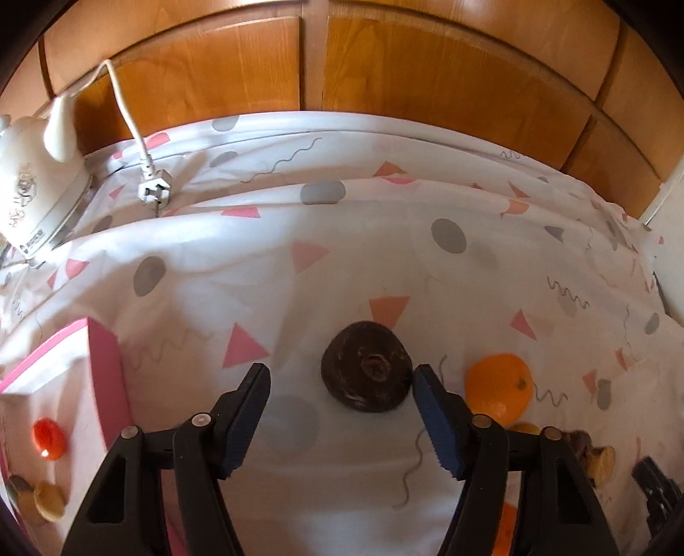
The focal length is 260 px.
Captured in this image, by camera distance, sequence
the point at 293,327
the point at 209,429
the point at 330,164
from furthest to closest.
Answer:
the point at 330,164, the point at 293,327, the point at 209,429

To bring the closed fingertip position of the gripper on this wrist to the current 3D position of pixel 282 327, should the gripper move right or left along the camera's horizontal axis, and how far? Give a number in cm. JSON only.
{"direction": "left", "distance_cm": 3.0}

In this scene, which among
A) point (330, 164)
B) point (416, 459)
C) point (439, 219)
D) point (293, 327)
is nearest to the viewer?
point (416, 459)

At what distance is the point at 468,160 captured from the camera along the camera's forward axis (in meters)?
0.223

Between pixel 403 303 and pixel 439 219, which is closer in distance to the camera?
pixel 403 303

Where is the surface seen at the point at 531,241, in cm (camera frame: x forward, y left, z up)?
(18.6, -17.2, 5.1)

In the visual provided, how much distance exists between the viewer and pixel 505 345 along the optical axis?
144 mm

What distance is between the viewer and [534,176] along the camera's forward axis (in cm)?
24.4

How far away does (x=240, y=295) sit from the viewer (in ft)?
0.471

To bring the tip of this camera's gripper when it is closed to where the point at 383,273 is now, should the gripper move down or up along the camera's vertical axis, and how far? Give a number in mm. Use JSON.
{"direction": "up", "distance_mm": 50}

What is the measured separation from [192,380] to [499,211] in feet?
0.804

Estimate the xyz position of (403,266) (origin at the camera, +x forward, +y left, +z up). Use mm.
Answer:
(163, -40, 20)

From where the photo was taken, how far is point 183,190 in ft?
0.621

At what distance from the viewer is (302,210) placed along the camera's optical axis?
164mm

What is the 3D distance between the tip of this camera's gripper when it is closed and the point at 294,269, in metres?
0.063

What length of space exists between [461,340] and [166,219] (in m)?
0.208

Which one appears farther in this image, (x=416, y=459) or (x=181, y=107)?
(x=181, y=107)

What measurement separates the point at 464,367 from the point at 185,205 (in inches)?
9.23

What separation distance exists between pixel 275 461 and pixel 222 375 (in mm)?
51

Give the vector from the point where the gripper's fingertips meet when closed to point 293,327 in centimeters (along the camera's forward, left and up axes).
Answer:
(0.8, 2.4, 1.9)

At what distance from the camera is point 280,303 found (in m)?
0.144

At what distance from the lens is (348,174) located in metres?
0.202

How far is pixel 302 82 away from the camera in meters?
0.202

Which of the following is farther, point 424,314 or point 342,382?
point 424,314

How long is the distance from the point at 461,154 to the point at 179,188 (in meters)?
0.279

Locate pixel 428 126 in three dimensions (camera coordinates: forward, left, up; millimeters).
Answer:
(231, -97, 188)

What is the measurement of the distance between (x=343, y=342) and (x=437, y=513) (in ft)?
0.342
